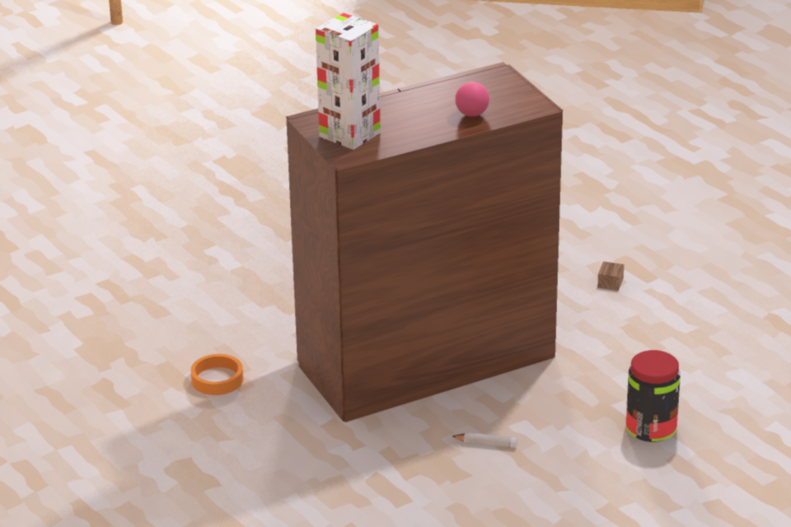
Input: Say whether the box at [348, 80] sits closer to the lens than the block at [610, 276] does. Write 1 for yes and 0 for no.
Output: 1
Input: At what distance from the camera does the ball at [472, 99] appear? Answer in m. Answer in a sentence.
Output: The ball at [472, 99] lies at roughly 3.68 m from the camera.
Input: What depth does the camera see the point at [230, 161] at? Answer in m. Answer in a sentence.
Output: The depth of the point at [230, 161] is 4.60 m.
